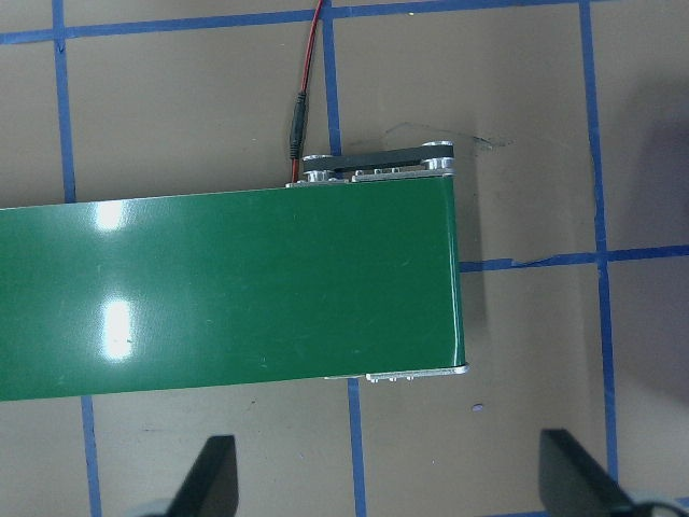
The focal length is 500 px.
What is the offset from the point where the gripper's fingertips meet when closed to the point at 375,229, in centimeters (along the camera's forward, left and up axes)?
(22.8, -0.8, 8.0)

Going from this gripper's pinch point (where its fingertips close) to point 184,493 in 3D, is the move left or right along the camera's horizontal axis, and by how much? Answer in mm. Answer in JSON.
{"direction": "left", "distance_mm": 48}

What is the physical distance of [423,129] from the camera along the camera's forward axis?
45.2 centimetres

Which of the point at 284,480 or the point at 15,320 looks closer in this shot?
the point at 15,320

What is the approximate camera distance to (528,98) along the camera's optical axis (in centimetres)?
45.3

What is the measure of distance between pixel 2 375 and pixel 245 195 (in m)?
0.23

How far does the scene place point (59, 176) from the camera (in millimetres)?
447

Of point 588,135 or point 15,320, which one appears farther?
point 588,135

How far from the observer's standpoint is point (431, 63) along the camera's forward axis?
45.0cm

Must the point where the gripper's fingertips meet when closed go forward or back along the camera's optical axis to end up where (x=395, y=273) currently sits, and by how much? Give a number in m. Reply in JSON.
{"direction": "forward", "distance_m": 0.229}

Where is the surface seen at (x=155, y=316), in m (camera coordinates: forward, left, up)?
(0.386, 0.152, -0.047)

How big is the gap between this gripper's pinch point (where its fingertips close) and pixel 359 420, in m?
0.31

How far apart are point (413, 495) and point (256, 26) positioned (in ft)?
1.49

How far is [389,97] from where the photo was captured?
450mm

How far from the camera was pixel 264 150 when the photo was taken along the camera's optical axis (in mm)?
450

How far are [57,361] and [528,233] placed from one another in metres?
0.41

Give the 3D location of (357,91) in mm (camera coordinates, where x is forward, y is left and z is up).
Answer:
(450, -6, 149)

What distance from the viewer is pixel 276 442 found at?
458mm

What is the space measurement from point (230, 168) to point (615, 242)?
14.12 inches

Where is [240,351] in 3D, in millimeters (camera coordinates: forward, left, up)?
(388, 86, -75)

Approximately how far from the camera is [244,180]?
450 mm

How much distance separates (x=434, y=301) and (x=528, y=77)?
0.750ft

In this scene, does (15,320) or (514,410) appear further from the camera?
(514,410)

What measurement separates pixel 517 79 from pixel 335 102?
16.7 centimetres

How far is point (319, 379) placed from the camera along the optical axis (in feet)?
1.50
